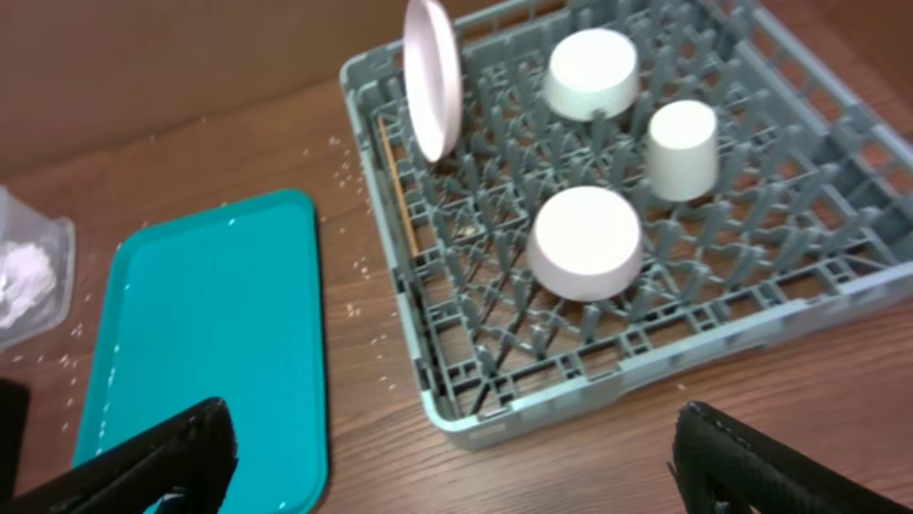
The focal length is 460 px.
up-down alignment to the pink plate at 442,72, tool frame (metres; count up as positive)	0.05
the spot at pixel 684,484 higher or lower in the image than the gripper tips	lower
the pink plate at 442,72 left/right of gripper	left
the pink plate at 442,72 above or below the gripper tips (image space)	above
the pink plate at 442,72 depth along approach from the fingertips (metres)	0.42
